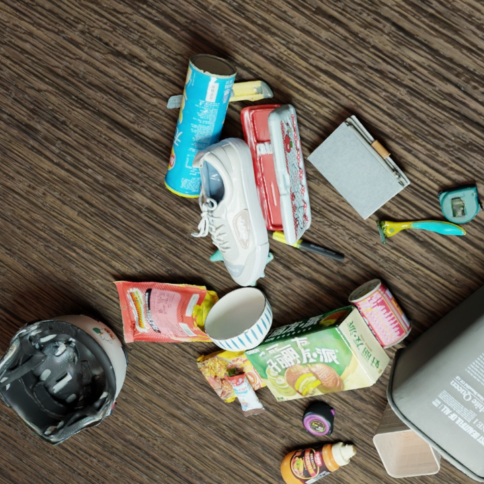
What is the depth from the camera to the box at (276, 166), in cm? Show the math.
Edge pixels: (267, 104), (290, 245)
Actual size across the view: about 21.4 cm
Size in pixels = sqrt((290 - 267)^2 + (245 - 104)^2) = 143 px
Focal length: about 620 px
Depth = focal length * actual size / size in pixels = 620 * 21.4 / 143 = 92.8 cm
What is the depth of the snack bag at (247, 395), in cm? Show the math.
Edge pixels: (235, 375), (256, 414)
Actual size across the view: about 8.0 cm
Size in pixels = sqrt((256 - 235)^2 + (414 - 375)^2) = 44 px
Depth = focal length * actual size / size in pixels = 620 * 8.0 / 44 = 112.7 cm
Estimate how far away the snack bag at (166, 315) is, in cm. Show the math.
Edge pixels: (119, 299), (218, 299)
Actual size across the view: about 18.0 cm
Size in pixels = 218 - 119 = 99 px
Depth = focal length * actual size / size in pixels = 620 * 18.0 / 99 = 112.7 cm
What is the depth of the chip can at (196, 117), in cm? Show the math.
Edge pixels: (212, 54), (174, 194)
Actual size across the view: about 21.9 cm
Size in pixels = sqrt((212 - 174)^2 + (194 - 54)^2) = 145 px
Depth = focal length * actual size / size in pixels = 620 * 21.9 / 145 = 93.6 cm
